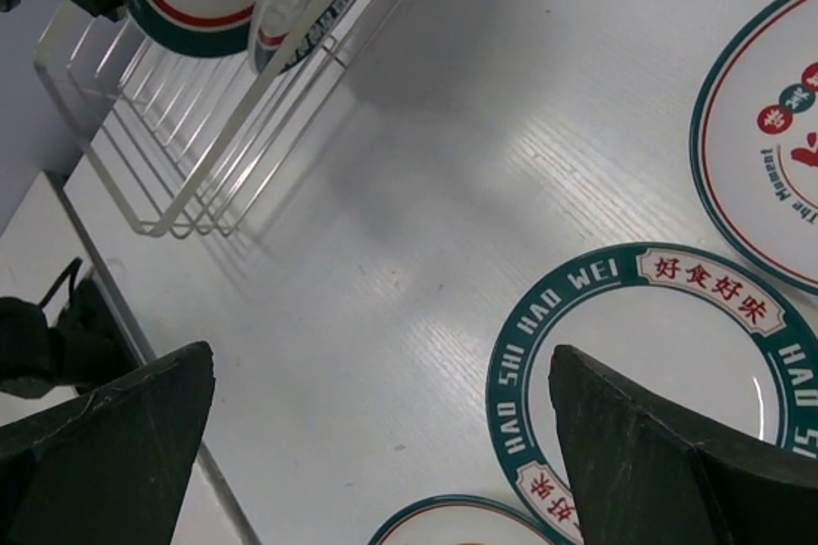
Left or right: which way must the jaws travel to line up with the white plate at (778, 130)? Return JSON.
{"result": "right"}
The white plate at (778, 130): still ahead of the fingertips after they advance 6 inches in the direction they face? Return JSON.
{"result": true}
